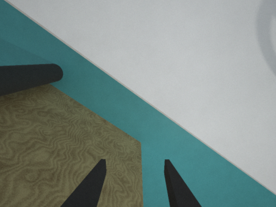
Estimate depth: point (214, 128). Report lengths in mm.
171 millimeters.

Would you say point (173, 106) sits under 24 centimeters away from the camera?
Yes.

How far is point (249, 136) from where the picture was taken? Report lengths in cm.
17.4 centimeters.

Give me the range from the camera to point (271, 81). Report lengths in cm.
15.7 centimeters.

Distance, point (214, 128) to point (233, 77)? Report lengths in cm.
5.8 centimeters.

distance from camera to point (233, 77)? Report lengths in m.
0.156 meters.

